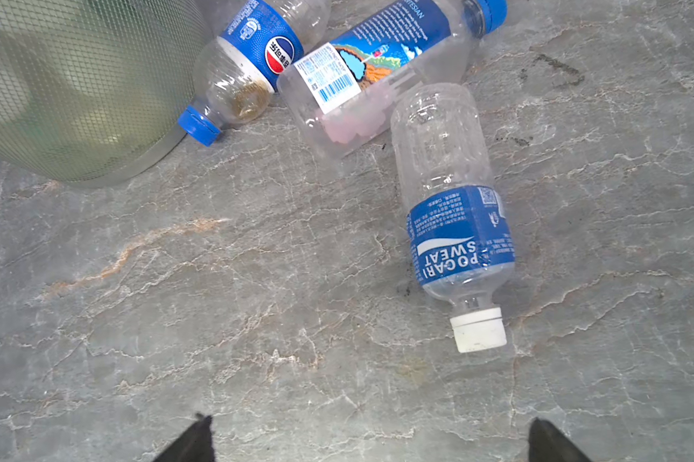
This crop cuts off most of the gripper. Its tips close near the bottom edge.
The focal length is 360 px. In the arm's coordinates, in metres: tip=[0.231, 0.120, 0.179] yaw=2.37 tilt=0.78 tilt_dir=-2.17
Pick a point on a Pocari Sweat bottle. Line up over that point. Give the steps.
Pocari Sweat bottle: pixel (457, 215)
Going straight down, the gripper lands at: (406, 386)
Offset right in the image ≈ 0.037 m
Offset up in the image ≈ 0.094 m
Image right, in the arm's axes = (cos(yaw), sin(yaw)) = (cos(2.37), sin(2.37)) = (-0.717, 0.697)
Image up, in the arm's axes = (-sin(yaw), cos(yaw)) = (-0.697, -0.717)
Move = offset right × image right + offset up × image up = 0.037 × (-0.717, 0.697) + 0.094 × (-0.697, -0.717) = (-0.092, -0.042) m
Target = tip + move = (0.231, 0.120) + (-0.092, -0.042) = (0.139, 0.078) m
Length of the move = √((-0.092)² + (-0.042)²) = 0.101 m
Lined up before the move (within 0.02 m)? 0.101 ≥ 0.02, so no
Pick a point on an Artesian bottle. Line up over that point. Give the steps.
Artesian bottle: pixel (384, 48)
Going straight down, the gripper lands at: (406, 386)
Offset right in the image ≈ -0.004 m
Offset up in the image ≈ 0.206 m
Image right, in the arm's axes = (cos(yaw), sin(yaw)) = (cos(2.37), sin(2.37)) = (-0.717, 0.697)
Image up, in the arm's axes = (-sin(yaw), cos(yaw)) = (-0.697, -0.717)
Move = offset right × image right + offset up × image up = -0.004 × (-0.717, 0.697) + 0.206 × (-0.697, -0.717) = (-0.141, -0.150) m
Target = tip + move = (0.231, 0.120) + (-0.141, -0.150) = (0.090, -0.030) m
Length of the move = √((-0.141)² + (-0.150)²) = 0.206 m
Lined up before the move (within 0.02 m)? 0.206 ≥ 0.02, so no
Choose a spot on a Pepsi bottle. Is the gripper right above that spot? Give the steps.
Pepsi bottle: pixel (257, 52)
Going straight down, the gripper lands at: (406, 386)
Offset right in the image ≈ -0.106 m
Offset up in the image ≈ 0.232 m
Image right, in the arm's axes = (cos(yaw), sin(yaw)) = (cos(2.37), sin(2.37)) = (-0.717, 0.697)
Image up, in the arm's axes = (-sin(yaw), cos(yaw)) = (-0.697, -0.717)
Move = offset right × image right + offset up × image up = -0.106 × (-0.717, 0.697) + 0.232 × (-0.697, -0.717) = (-0.086, -0.240) m
Target = tip + move = (0.231, 0.120) + (-0.086, -0.240) = (0.145, -0.120) m
Length of the move = √((-0.086)² + (-0.240)²) = 0.255 m
Lined up (within 0.02 m)? 0.255 ≥ 0.02, so no
